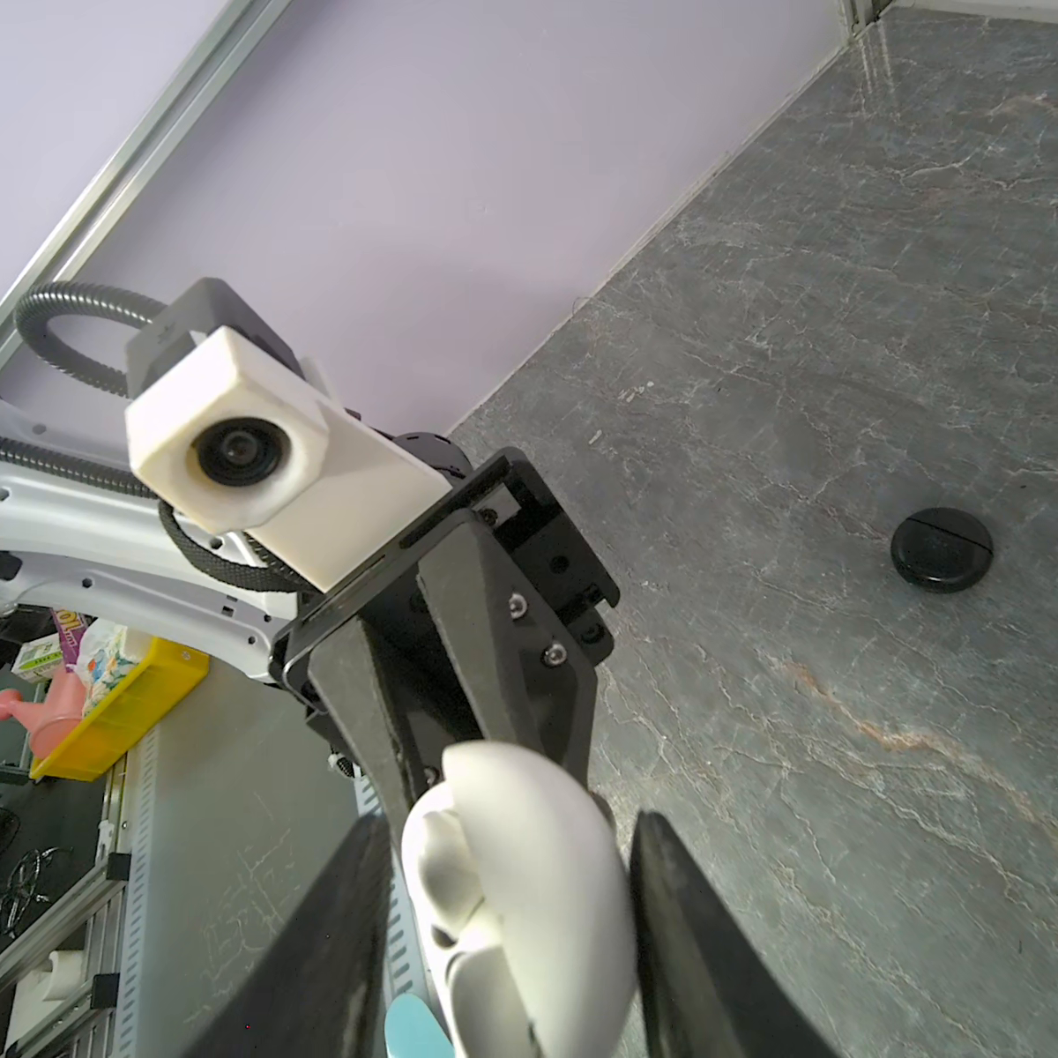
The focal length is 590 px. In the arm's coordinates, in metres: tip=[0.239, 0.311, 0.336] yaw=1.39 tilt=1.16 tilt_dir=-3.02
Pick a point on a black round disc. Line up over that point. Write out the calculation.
Black round disc: at (941, 541)
Going straight down, the gripper lands at: (499, 847)
Gap right in the picture ≈ 0.103 m
Gap up in the picture ≈ 0.167 m
Picture right, in the arm's axes = (cos(yaw), sin(yaw)) = (cos(1.39), sin(1.39)) = (0.180, 0.984)
Picture up, in the arm's axes = (-sin(yaw), cos(yaw)) = (-0.984, 0.180)
Move = gap right × picture right + gap up × picture up = 0.103 × (0.180, 0.984) + 0.167 × (-0.984, 0.180) = (-0.146, 0.131) m
Target = tip + move = (0.239, 0.311) + (-0.146, 0.131) = (0.093, 0.442) m
Distance to move = √((-0.146)² + 0.131²) = 0.196 m
Lined up already (within 0.02 m)? 0.196 ≥ 0.02, so no
